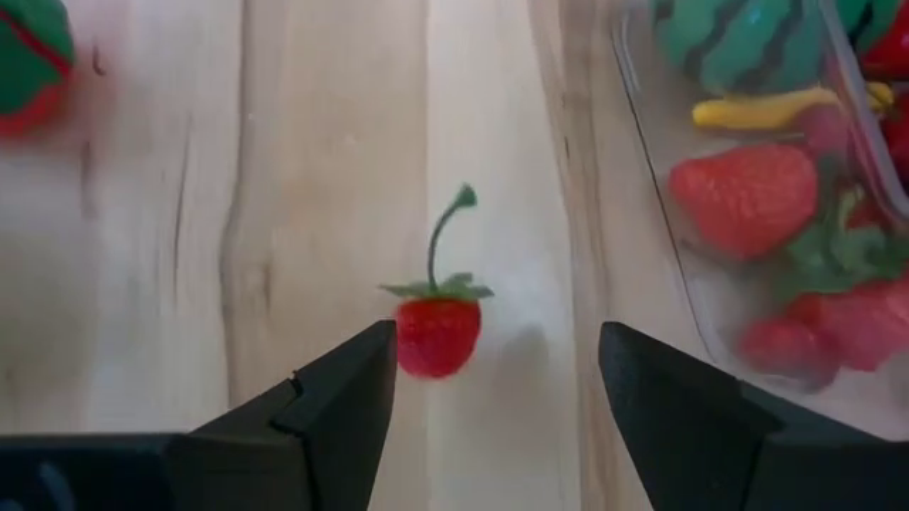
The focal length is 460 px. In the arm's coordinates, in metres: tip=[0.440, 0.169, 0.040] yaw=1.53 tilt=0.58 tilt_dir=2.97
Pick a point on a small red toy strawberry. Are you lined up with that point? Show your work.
Small red toy strawberry: at (436, 317)
Going straight down, the gripper lands at: (486, 344)
Error right in the picture: about -0.015 m
Error up in the picture: about 0.006 m
Picture right, in the arm's axes = (cos(yaw), sin(yaw)) = (cos(1.53), sin(1.53)) = (0.041, 0.999)
Picture up, in the arm's axes = (-sin(yaw), cos(yaw)) = (-0.999, 0.041)
Move = error right * picture right + error up * picture up = -0.015 * (0.041, 0.999) + 0.006 * (-0.999, 0.041) = (-0.007, -0.015) m
Goal = tip + move = (0.440, 0.169) + (-0.007, -0.015) = (0.433, 0.154) m
Length of the move = sqrt((-0.007)^2 + (-0.015)^2) = 0.017 m
Lined up (within 0.02 m)? 0.017 < 0.02, so yes
